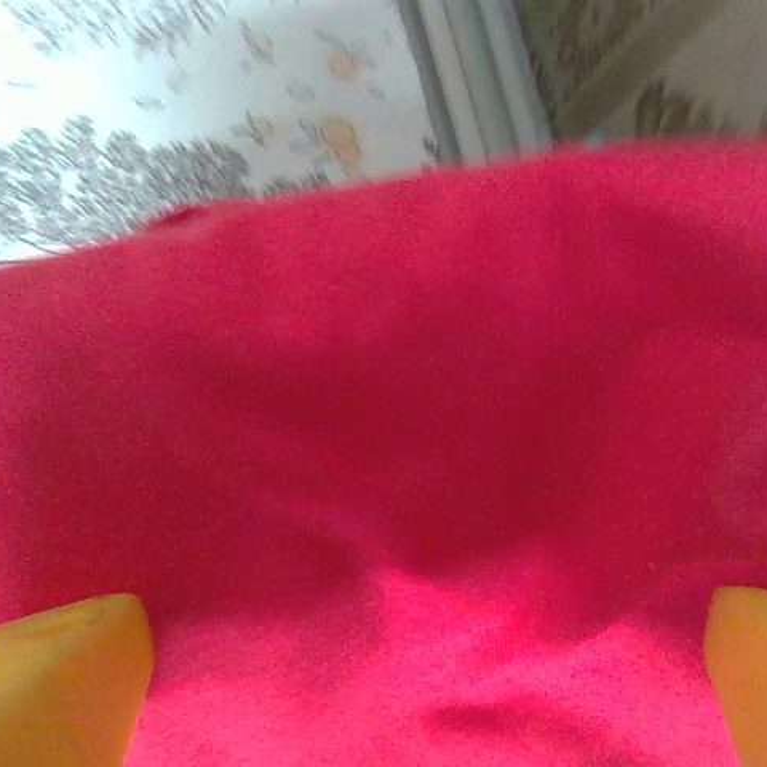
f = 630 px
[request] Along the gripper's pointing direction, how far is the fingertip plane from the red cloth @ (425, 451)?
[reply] 0.7 inches ahead.
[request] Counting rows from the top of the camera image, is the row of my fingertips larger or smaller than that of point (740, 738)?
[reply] The row number is smaller for the fingertips.
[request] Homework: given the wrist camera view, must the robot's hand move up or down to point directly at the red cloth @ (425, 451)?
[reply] It's up.
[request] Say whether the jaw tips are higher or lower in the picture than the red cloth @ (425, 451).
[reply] In the picture, the jaw tips appear lower than the red cloth @ (425, 451).
